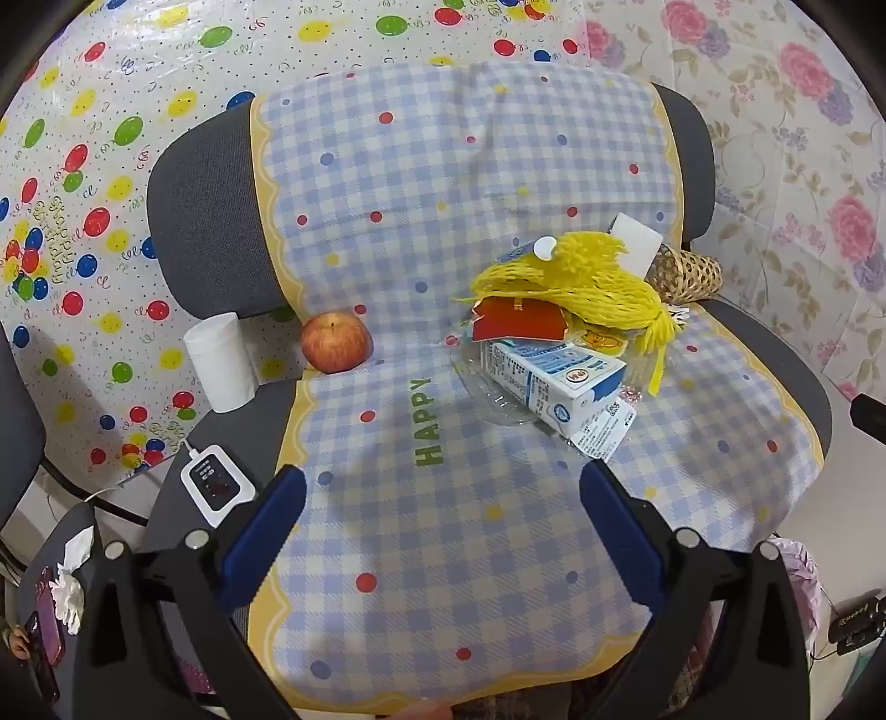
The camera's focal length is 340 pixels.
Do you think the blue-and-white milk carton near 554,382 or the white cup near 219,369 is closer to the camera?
the blue-and-white milk carton

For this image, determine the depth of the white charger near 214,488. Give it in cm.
~25.6 cm

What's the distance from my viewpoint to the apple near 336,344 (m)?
~0.371 m

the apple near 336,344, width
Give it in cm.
~8.4 cm

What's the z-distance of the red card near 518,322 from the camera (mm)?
~273 mm

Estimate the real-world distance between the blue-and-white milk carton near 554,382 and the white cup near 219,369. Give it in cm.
~35.4 cm

